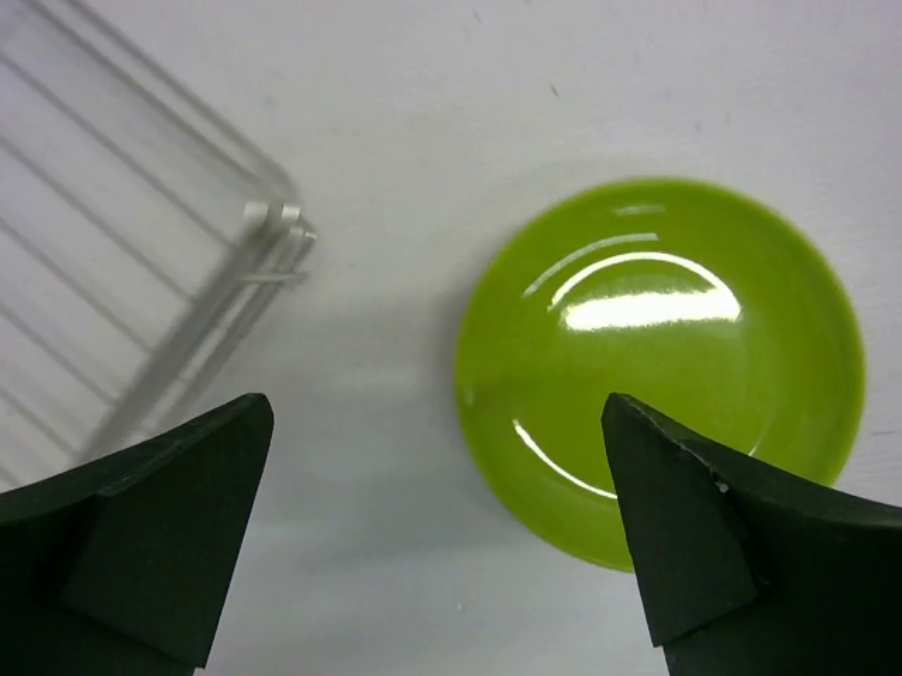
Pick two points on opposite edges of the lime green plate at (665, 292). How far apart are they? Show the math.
Real size ≈ 14.6 cm
Edge pixels: (468, 440), (835, 281)
Size in pixels = √((835 - 468)² + (440 - 281)²) = 400 px
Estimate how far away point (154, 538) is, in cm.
9.3
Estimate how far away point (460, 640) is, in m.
0.249
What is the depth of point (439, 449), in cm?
24.7
